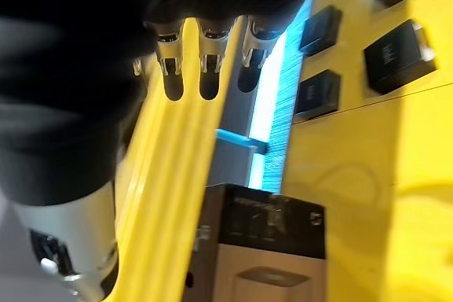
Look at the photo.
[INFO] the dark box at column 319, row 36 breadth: 99 millimetres.
